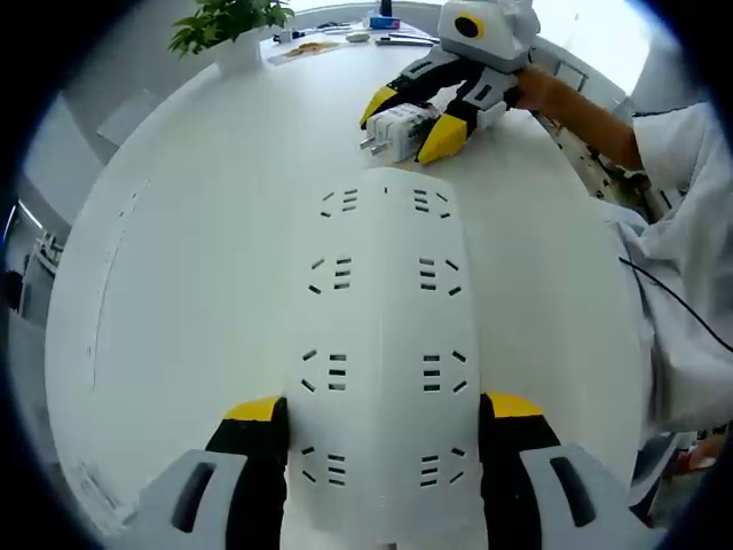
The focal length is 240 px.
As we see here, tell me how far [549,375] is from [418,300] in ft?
0.345

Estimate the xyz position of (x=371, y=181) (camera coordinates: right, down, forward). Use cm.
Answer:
(-0.3, -5.9, 12.8)

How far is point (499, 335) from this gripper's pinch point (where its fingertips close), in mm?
79

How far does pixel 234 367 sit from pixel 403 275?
11.5 cm

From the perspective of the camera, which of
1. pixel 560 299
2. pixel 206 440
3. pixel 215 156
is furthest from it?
pixel 215 156

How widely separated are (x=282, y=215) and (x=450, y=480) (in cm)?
19.1

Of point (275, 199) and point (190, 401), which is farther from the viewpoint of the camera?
point (275, 199)

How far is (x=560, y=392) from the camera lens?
0.372 ft

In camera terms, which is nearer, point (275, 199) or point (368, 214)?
point (368, 214)

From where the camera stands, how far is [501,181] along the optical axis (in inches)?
6.90

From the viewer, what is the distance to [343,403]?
0.089m

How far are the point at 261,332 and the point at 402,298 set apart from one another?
0.289 feet

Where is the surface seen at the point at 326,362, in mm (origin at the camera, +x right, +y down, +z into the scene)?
(-21, 32, 97)

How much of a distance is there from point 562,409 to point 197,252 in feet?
0.959

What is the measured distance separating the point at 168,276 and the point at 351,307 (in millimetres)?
172

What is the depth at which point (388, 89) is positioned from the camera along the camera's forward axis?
0.163 m

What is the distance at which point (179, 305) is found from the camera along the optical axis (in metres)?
0.139

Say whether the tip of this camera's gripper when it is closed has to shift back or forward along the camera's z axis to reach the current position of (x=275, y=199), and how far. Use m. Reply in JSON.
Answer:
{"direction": "forward", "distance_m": 0.045}

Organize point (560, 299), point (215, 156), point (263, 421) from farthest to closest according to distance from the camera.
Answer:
point (215, 156) → point (560, 299) → point (263, 421)

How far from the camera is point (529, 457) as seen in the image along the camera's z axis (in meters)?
0.051

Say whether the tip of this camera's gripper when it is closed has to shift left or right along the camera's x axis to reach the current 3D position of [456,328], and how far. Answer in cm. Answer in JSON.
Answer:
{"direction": "right", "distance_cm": 3.8}

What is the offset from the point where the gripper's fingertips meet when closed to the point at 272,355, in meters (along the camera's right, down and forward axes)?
(-0.059, -0.010, 0.003)

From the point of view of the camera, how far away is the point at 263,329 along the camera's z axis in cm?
13.3

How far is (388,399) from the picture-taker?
89 millimetres

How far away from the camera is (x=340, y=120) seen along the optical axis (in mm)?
210

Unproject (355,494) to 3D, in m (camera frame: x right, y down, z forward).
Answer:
(-0.009, 0.085, 0.072)
